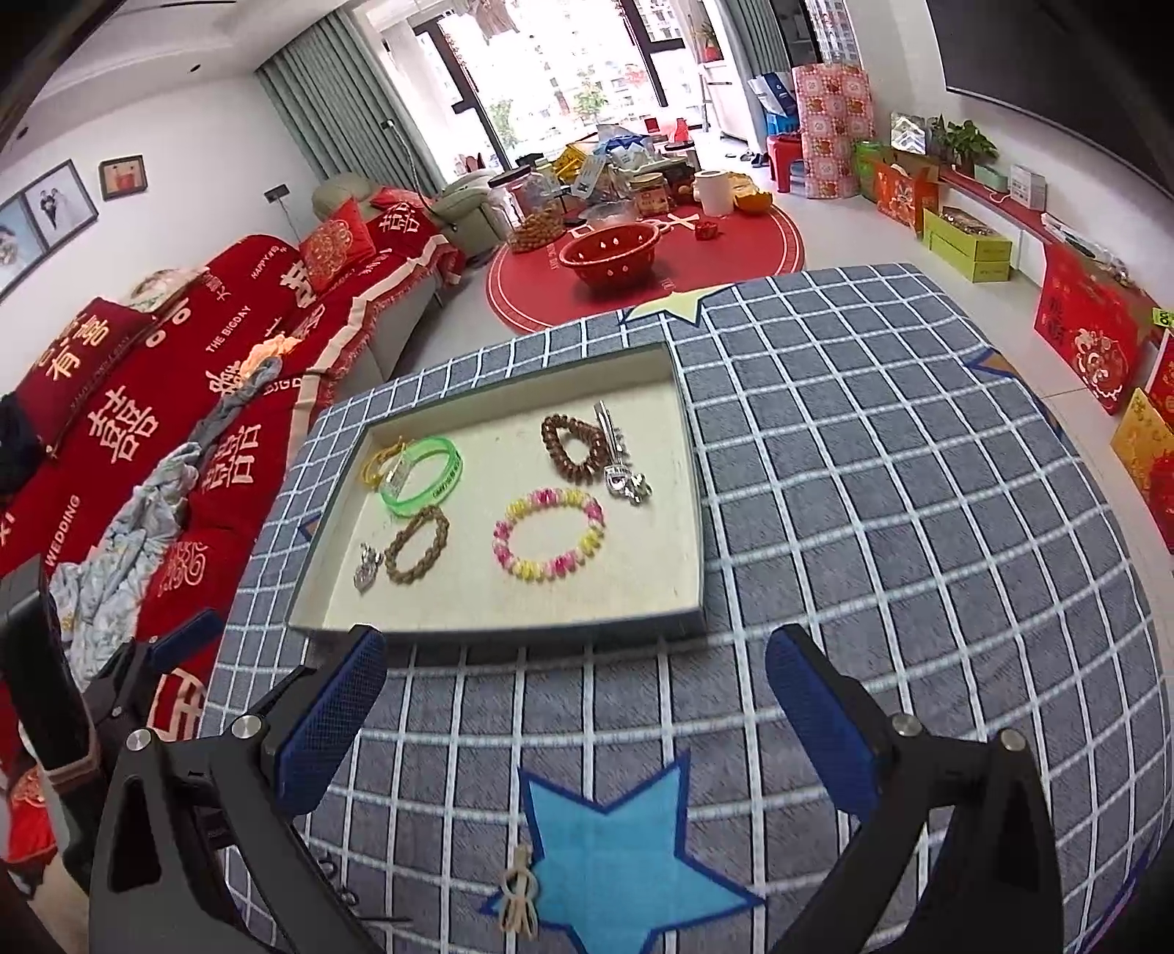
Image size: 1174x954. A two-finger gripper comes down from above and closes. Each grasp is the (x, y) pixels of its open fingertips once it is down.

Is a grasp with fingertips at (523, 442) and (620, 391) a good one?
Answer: No

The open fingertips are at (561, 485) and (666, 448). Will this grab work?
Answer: No

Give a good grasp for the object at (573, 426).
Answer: [[540, 467], [639, 432]]

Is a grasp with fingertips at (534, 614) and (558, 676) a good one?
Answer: Yes

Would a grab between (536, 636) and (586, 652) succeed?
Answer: No

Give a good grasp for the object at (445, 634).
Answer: [[551, 618], [571, 671]]

